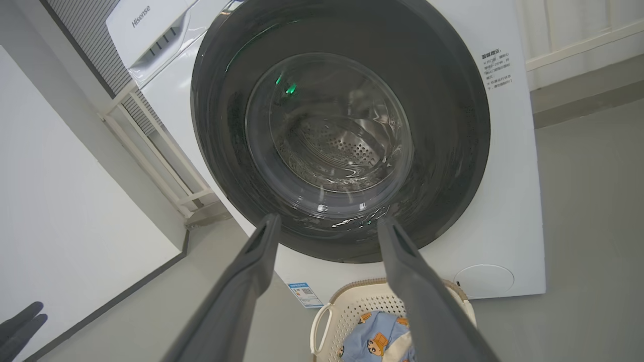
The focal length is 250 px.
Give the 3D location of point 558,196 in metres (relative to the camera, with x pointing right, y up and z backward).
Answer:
(0.655, -0.046, -0.659)

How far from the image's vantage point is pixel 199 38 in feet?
1.253

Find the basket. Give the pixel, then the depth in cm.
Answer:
[352, 306], 56.7 cm

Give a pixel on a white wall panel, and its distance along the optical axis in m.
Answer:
(61, 201), 1.250 m

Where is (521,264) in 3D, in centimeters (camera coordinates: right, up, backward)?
(36.5, -15.3, -43.9)

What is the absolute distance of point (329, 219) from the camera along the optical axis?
495 mm

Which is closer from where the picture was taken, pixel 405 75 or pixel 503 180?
pixel 405 75

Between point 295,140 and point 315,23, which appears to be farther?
point 295,140

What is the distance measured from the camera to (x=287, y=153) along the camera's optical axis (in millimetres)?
484

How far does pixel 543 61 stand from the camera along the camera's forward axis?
888 mm

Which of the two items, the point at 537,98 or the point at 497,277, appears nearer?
the point at 497,277

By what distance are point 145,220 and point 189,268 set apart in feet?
1.319

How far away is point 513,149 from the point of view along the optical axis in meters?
0.341

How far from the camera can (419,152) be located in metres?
0.360

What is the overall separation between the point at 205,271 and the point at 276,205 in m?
0.930

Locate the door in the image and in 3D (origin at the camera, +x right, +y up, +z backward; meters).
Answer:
(453, 125), at (0.166, 0.068, -0.310)

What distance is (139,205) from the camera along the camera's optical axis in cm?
139.8

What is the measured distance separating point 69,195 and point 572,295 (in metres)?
1.989

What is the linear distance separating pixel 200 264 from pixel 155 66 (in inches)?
44.61

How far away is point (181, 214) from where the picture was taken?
181.4 centimetres
